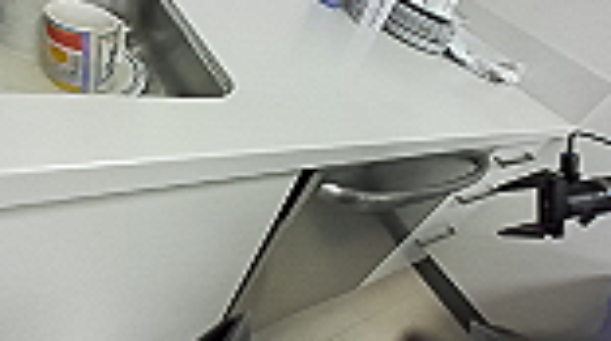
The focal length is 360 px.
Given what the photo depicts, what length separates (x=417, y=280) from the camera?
168.6 centimetres

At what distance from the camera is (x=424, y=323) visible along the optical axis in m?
1.505

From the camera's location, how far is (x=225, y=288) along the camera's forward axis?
0.722m

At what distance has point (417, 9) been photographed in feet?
3.459

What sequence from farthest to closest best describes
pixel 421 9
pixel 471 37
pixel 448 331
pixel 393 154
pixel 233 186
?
pixel 448 331, pixel 471 37, pixel 421 9, pixel 393 154, pixel 233 186

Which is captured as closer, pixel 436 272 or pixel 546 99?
pixel 546 99

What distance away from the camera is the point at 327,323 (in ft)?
4.303

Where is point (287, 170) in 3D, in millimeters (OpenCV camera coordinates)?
(-24, 0, 477)

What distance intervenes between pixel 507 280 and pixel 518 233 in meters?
0.901

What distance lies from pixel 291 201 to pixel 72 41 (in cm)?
39.1

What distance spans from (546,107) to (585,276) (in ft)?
1.929

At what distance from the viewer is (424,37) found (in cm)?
107.3

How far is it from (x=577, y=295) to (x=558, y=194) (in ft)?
2.929

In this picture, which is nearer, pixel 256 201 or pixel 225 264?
pixel 256 201

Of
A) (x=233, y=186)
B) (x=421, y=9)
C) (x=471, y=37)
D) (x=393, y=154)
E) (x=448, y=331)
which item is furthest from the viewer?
(x=448, y=331)

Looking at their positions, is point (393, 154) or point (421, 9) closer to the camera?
point (393, 154)

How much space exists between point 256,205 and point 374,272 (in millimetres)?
909

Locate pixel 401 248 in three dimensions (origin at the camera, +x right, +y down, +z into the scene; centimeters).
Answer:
(33.6, 27.6, 125.2)

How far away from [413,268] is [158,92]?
1.483 meters

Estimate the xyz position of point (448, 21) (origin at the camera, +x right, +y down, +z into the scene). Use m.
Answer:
(0.431, -0.450, 1.091)

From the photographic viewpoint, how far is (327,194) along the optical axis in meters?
0.572

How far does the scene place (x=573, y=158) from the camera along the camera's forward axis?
66.1cm

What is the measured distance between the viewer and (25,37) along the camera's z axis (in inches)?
21.00
